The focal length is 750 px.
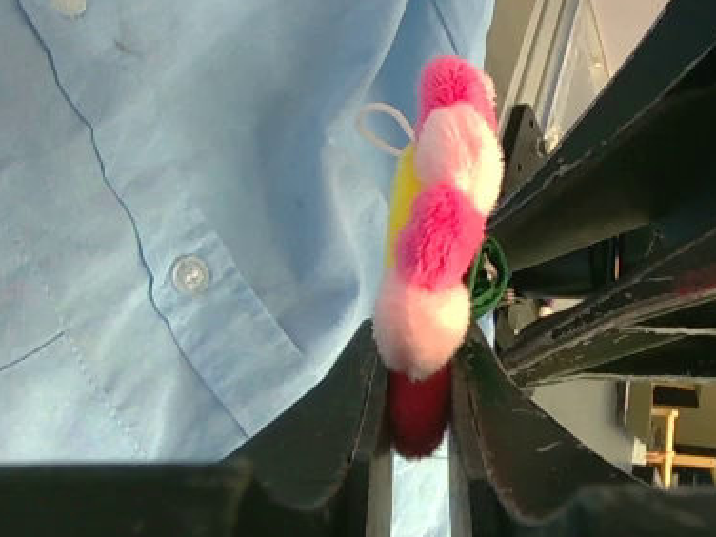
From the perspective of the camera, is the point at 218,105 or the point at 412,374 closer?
the point at 412,374

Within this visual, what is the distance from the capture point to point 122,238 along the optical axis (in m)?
0.21

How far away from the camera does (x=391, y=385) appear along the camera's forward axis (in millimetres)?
111

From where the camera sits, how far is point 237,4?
0.25m

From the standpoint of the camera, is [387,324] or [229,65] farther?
[229,65]

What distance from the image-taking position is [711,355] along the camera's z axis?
0.20 metres

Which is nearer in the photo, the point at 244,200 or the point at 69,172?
the point at 69,172

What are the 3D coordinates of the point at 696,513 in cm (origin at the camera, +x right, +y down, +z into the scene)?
(1.5, 1.1, 3.2)

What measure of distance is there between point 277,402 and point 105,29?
4.71 inches

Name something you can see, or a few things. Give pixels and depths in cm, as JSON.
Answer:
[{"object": "brooch", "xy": [440, 238], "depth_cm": 10.1}]

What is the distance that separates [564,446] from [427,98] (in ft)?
0.20

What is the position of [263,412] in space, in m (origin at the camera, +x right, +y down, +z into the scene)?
(-0.029, 0.044, 0.235)

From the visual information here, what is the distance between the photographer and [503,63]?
0.48 metres

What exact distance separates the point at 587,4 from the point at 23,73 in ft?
1.89

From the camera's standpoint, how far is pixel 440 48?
311 millimetres

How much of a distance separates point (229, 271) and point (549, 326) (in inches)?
4.34

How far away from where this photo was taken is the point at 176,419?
22.8 centimetres

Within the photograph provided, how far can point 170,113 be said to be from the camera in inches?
8.96
